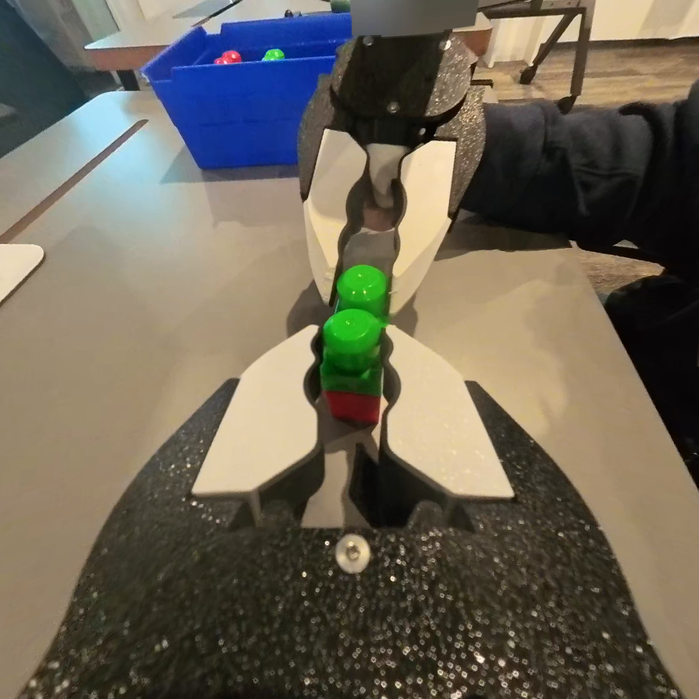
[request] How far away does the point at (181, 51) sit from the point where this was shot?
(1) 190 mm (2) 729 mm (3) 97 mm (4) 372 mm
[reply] (4) 372 mm
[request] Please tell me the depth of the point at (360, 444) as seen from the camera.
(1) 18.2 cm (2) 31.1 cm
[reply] (1) 18.2 cm
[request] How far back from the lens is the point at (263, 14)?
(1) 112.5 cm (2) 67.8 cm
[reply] (2) 67.8 cm
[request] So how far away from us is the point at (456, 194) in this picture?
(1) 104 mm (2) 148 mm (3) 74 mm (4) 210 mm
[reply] (2) 148 mm
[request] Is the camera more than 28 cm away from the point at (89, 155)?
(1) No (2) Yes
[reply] (2) Yes
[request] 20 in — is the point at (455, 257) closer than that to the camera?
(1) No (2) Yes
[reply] (2) Yes
